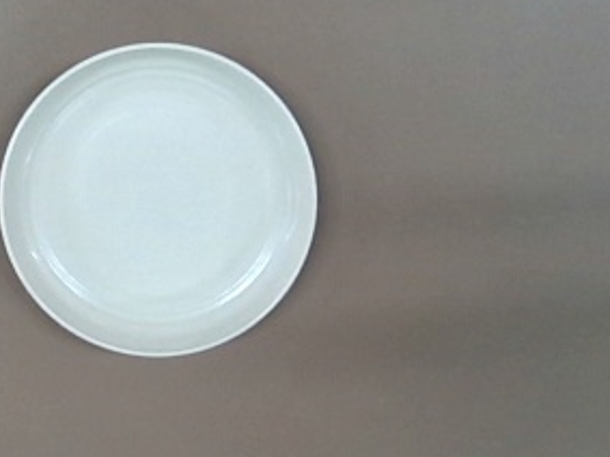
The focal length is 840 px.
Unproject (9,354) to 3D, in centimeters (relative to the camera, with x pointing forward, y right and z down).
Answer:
(53.9, -19.9, 8.5)

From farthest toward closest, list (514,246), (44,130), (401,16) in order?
(514,246) → (401,16) → (44,130)

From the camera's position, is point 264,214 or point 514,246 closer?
point 264,214

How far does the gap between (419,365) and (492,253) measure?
0.09m

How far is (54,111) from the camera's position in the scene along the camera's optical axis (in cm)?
49.6

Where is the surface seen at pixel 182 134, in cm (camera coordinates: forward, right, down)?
(52.4, -7.8, -5.9)

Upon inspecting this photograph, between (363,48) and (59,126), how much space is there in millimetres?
196

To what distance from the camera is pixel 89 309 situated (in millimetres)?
532

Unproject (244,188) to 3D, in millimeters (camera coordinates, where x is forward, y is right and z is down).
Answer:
(538, -40, -25)

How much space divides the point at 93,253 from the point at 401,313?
211 millimetres

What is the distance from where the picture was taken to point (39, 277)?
0.52 m

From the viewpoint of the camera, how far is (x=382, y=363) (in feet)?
1.92

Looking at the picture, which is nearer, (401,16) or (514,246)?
(401,16)

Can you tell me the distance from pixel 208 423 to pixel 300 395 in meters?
0.07

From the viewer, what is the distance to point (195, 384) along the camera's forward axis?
1.856 ft

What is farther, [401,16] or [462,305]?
[462,305]

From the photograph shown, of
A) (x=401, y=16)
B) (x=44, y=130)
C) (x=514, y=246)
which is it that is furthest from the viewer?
(x=514, y=246)

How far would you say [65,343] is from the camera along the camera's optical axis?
1.786ft

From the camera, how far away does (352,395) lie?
0.59 metres

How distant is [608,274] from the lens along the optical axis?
1.968ft

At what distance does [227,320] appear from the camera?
54.5 cm

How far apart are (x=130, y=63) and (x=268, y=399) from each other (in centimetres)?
24.5

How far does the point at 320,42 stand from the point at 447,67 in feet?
0.27
